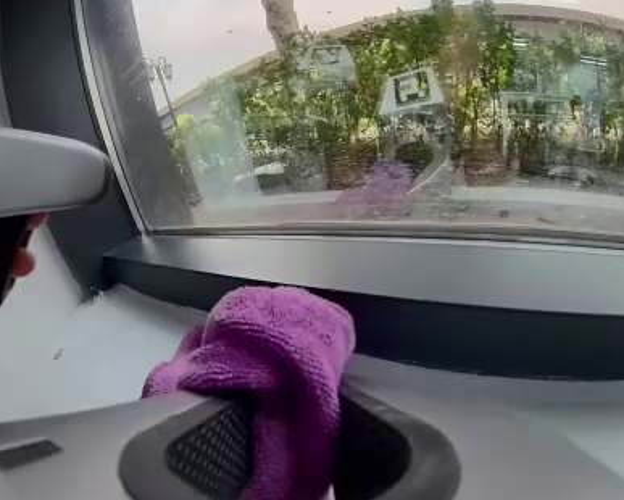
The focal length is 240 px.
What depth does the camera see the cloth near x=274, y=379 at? It's 7.4 cm away.
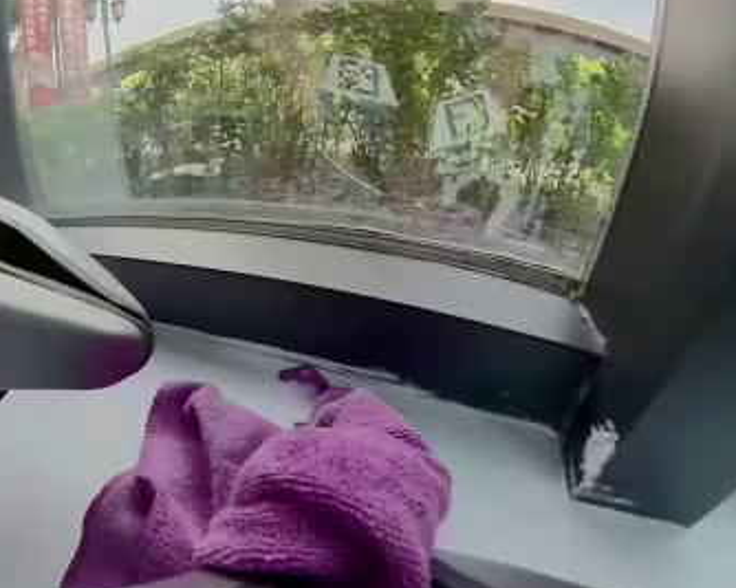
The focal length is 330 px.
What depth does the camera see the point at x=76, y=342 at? It's 8.0 cm away.
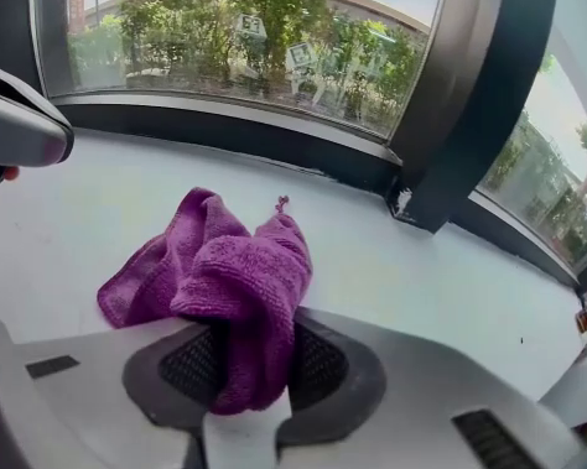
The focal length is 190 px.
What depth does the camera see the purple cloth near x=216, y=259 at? It's 8.0 cm away.
